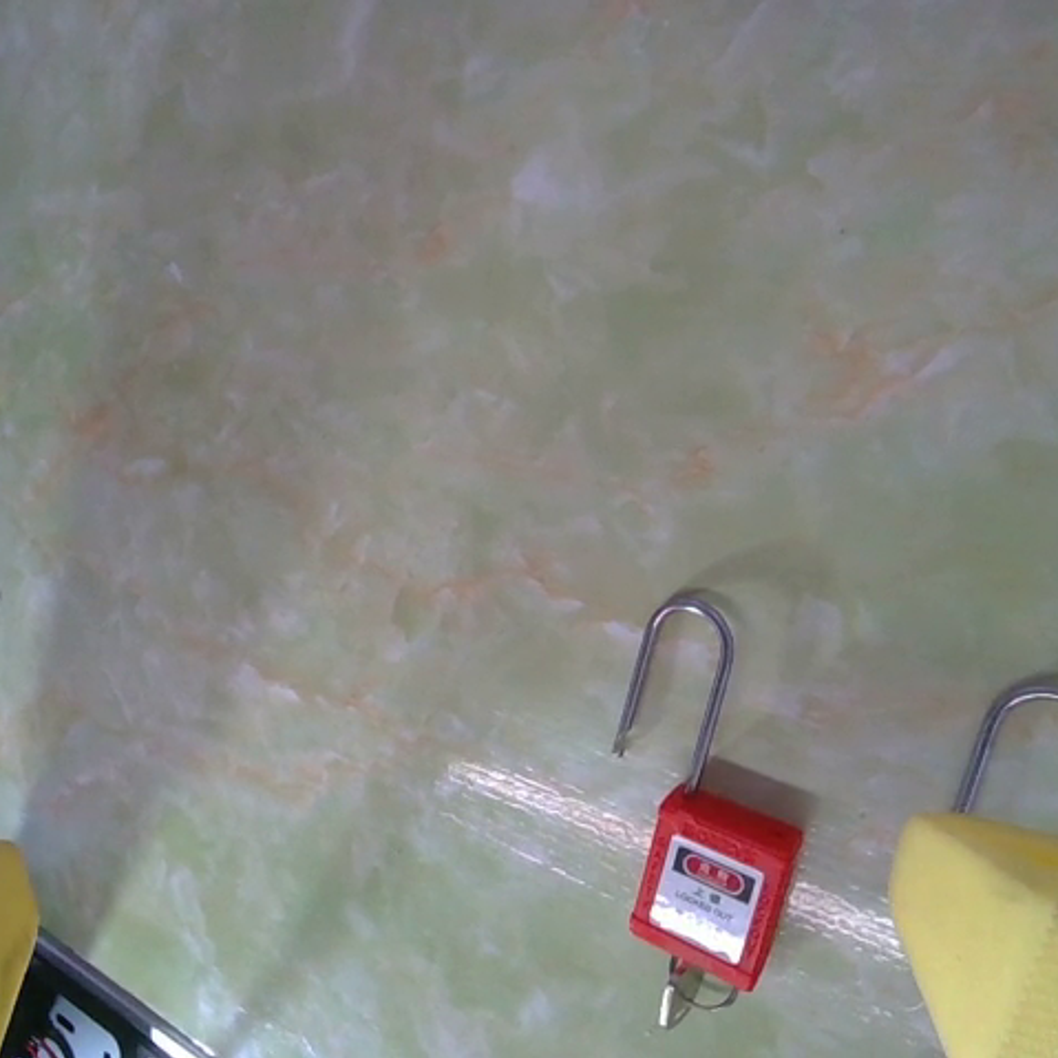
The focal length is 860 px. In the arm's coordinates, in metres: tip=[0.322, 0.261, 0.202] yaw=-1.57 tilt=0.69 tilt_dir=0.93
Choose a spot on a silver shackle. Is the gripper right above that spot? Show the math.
Silver shackle: pixel (721, 690)
Where the gripper would land: (809, 627)
Error right in the picture ≈ -0.024 m
Error up in the picture ≈ -0.019 m
Picture right, in the arm's axes = (cos(yaw), sin(yaw)) = (cos(-1.57), sin(-1.57)) = (0.001, -1.000)
Picture up, in the arm's axes = (-sin(yaw), cos(yaw)) = (1.000, 0.001)
Move = error right × picture right + error up × picture up = -0.024 × (0.001, -1.000) + (-0.019) × (1.000, 0.001) = (-0.019, 0.024) m
Goal = tip + move = (0.322, 0.261) + (-0.019, 0.024) = (0.303, 0.285) m
Length of the move = √((-0.019)² + 0.024²) = 0.031 m
Lined up (within 0.02 m)? 0.031 ≥ 0.02, so no
